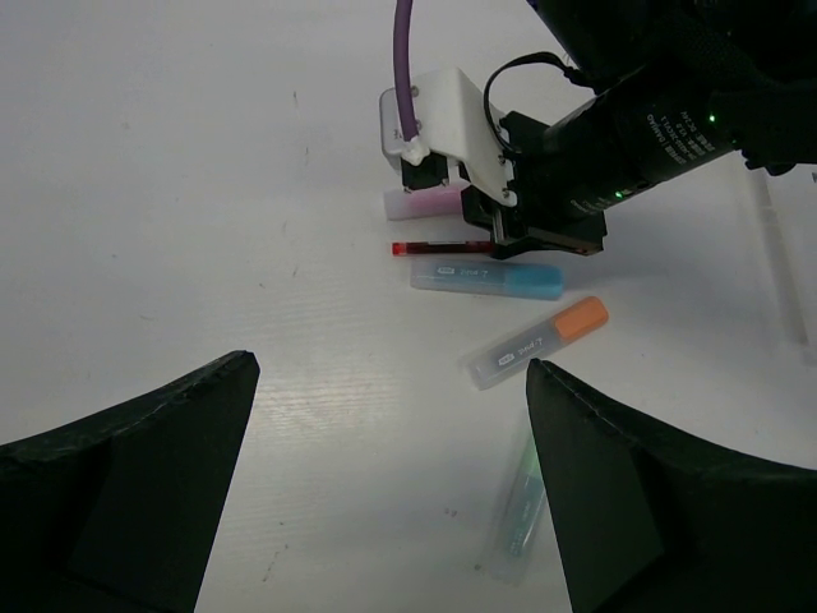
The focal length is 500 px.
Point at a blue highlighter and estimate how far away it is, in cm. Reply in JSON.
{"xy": [538, 281], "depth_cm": 38.4}
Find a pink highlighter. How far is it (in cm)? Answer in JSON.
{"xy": [438, 201], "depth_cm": 40.2}
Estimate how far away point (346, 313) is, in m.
0.38
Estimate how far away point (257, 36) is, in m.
0.45
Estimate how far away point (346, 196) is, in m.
0.41
